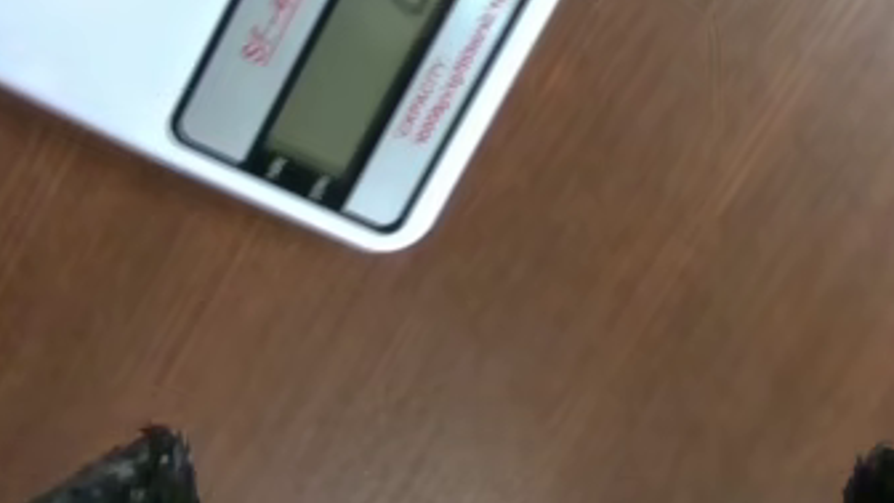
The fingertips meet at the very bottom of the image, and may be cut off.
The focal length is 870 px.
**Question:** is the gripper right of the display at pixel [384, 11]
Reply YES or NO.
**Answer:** YES.

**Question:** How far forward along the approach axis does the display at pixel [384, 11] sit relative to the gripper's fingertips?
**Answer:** ~4.5in.

